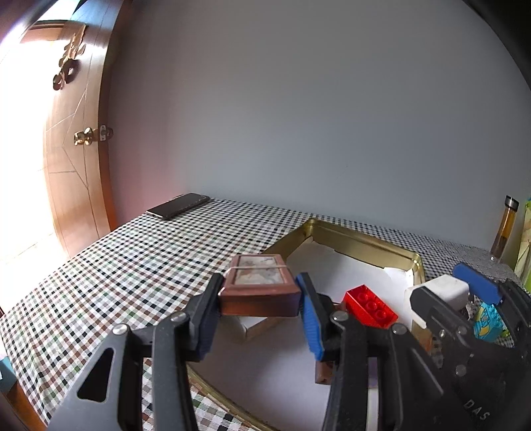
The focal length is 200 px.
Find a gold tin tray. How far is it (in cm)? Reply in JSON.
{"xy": [357, 237], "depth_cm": 28.9}
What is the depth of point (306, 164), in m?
0.46
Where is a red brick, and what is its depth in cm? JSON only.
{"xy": [370, 305], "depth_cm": 18.0}
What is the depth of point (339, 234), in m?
0.30
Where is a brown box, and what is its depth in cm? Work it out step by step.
Pixel: (261, 292)
Edge pixels: (223, 285), (297, 285)
Span in the image = 297 − 223 = 74 px
Real span ≈ 3.8 cm
Depth = focal length × real span / span in the image = 200 × 3.8 / 74 = 10.3 cm
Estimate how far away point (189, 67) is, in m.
0.42
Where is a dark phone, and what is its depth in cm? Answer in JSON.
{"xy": [179, 206], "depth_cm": 44.1}
